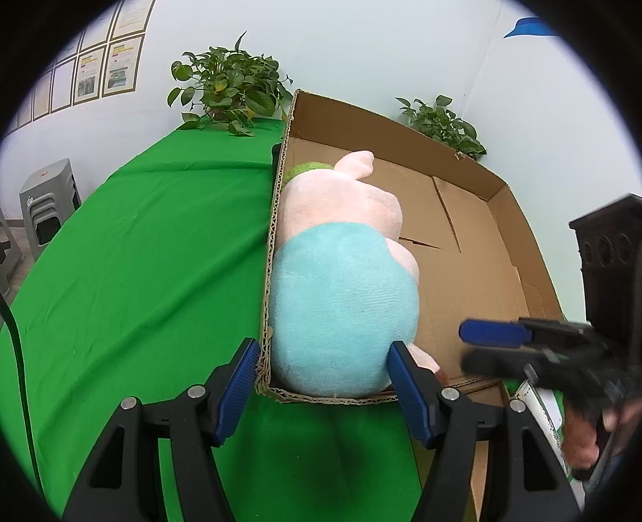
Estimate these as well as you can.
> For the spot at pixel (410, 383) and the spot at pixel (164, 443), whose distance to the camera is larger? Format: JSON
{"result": "spot at pixel (164, 443)"}
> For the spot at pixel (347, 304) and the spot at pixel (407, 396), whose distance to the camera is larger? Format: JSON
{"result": "spot at pixel (347, 304)"}
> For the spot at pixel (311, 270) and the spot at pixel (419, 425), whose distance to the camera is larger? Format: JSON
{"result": "spot at pixel (311, 270)"}
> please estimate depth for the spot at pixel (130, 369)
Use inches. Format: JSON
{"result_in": 5.6}
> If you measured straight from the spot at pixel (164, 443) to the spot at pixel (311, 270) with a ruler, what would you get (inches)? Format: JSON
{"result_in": 6.3}
